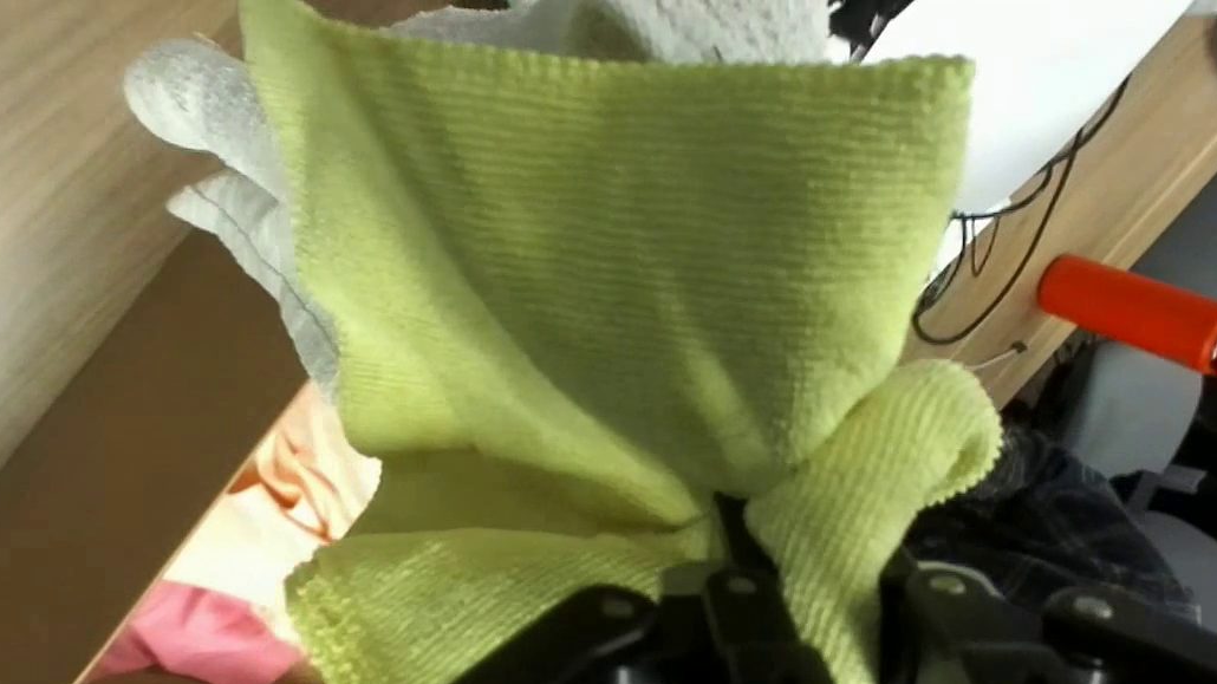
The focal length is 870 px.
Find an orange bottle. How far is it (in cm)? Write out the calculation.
Pixel: (1143, 312)
Opposite edges: (1169, 361), (1193, 292)
Size in the image = sqrt((1193 - 1169)**2 + (361 - 292)**2) = 73 px
True size ~ 8.0 cm
Distance = focal length * true size / size in the image = 870 * 8.0 / 73 = 95.3 cm
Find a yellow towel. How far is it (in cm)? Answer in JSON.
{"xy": [635, 238], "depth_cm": 14.4}
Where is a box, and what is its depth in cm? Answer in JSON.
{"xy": [69, 509], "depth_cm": 45.5}
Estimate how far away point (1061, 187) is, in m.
1.032
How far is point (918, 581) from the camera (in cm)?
13.0
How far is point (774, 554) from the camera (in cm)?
14.0
